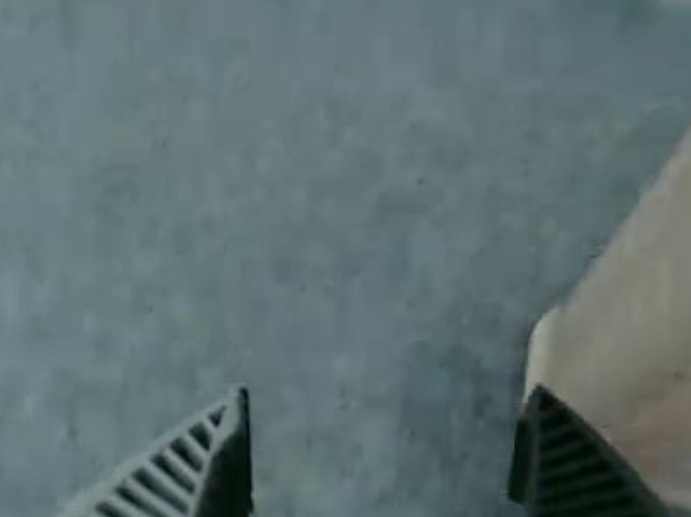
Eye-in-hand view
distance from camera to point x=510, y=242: 33cm
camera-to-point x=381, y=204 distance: 33cm
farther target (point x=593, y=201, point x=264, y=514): Point x=593, y=201
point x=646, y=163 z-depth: 34cm
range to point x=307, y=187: 34cm
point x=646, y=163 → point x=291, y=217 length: 16cm
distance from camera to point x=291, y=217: 33cm
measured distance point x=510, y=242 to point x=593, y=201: 4cm
